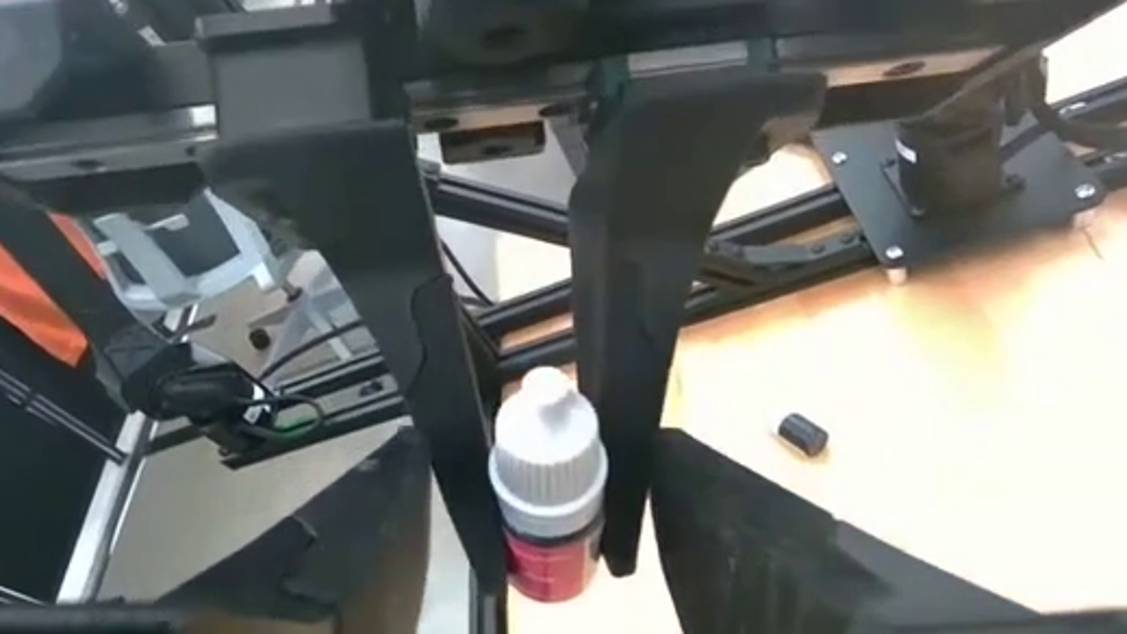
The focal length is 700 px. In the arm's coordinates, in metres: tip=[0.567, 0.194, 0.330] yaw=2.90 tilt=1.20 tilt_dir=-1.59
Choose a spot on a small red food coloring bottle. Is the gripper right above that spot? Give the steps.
Small red food coloring bottle: pixel (548, 517)
Going straight down, the gripper lands at: (548, 468)
Offset right in the picture ≈ -0.003 m
Offset up in the picture ≈ -0.004 m
Picture right, in the arm's axes = (cos(yaw), sin(yaw)) = (cos(2.90), sin(2.90)) = (-0.971, 0.239)
Picture up, in the arm's axes = (-sin(yaw), cos(yaw)) = (-0.239, -0.971)
Move = offset right × picture right + offset up × picture up = -0.003 × (-0.971, 0.239) + (-0.004) × (-0.239, -0.971) = (0.004, 0.003) m
New position = tip + move = (0.567, 0.194) + (0.004, 0.003) = (0.571, 0.197) m
Length of the move = √(0.004² + 0.003²) = 0.005 m
Lined up (within 0.02 m)? 0.005 < 0.02, so yes
